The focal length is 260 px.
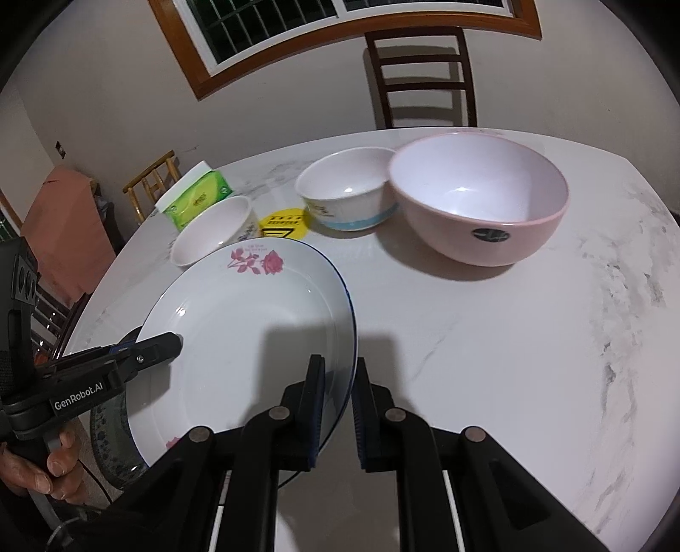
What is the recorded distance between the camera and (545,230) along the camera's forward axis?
0.394 ft

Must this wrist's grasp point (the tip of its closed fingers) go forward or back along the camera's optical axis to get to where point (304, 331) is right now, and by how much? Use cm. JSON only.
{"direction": "forward", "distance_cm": 2.2}

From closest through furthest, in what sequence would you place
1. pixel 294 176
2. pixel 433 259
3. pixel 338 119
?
pixel 433 259 < pixel 294 176 < pixel 338 119

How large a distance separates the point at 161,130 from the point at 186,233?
1397 millimetres

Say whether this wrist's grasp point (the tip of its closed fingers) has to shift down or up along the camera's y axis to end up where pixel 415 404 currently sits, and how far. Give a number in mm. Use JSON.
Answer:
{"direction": "down", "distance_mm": 38}

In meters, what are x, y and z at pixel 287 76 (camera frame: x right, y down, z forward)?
(-0.196, -0.896, 0.785)

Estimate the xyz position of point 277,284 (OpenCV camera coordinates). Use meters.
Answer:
(-0.039, -0.006, 0.174)

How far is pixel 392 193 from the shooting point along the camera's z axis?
0.738 ft

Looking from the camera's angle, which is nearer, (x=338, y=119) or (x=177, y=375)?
(x=177, y=375)

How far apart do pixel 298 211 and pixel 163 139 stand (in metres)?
1.445

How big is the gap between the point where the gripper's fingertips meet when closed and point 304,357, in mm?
23

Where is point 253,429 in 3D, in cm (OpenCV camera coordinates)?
(-2.4, 4.0, 6.7)

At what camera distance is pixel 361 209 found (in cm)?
22.6

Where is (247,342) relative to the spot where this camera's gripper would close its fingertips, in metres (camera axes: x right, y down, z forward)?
(-0.058, -0.005, 0.031)

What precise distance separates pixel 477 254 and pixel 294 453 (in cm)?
15.6

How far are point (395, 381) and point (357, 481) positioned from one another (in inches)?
2.92

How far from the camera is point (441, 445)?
65 mm

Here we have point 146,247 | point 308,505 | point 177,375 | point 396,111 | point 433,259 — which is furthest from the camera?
point 396,111

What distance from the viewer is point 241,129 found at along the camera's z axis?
102.3 centimetres

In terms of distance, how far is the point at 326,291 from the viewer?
0.488 feet

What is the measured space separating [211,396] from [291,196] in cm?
31.3

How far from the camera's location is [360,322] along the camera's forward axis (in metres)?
0.210

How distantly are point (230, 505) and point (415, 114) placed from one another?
3.807 ft

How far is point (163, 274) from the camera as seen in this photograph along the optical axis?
36.9cm

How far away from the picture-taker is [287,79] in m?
0.797

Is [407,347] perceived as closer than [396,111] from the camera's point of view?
Yes

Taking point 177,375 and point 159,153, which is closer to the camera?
point 177,375
